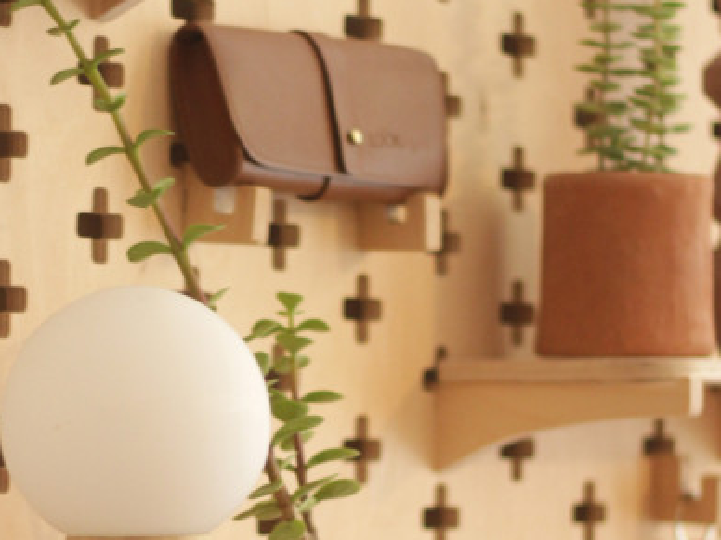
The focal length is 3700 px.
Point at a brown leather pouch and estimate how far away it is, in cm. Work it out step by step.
Pixel: (309, 114)
Edge pixels: (171, 88), (445, 141)
Span in the image = √((445 - 171)² + (141 - 88)²) = 279 px
Physical span ≈ 14.5 cm
Distance from the camera = focal length × physical span / span in the image = 3700 × 14.5 / 279 = 192.3 cm
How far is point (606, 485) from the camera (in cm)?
217.6
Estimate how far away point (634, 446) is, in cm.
219.9
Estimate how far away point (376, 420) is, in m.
2.027
